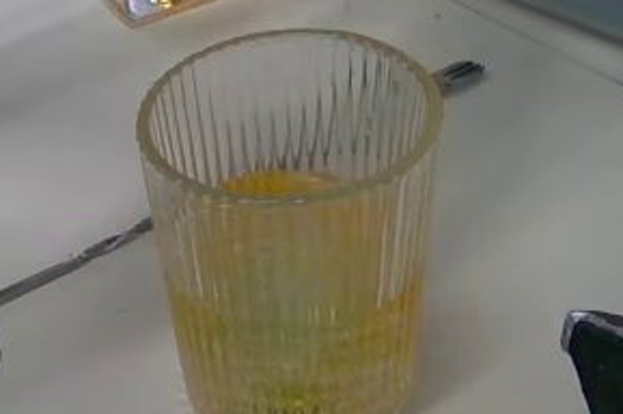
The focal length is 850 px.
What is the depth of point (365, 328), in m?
0.198
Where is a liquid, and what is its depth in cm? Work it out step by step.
Position in the image: (296, 348)
Endpoints: (177, 341), (420, 320)
Apparent size = sqrt((420 - 177)^2 + (341 - 320)^2) = 244 px
Physical size: about 6.2 cm
Distance from the camera = focal length * physical size / apparent size = 850 * 6.2 / 244 = 21.6 cm
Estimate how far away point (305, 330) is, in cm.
19.2
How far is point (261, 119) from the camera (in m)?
0.221
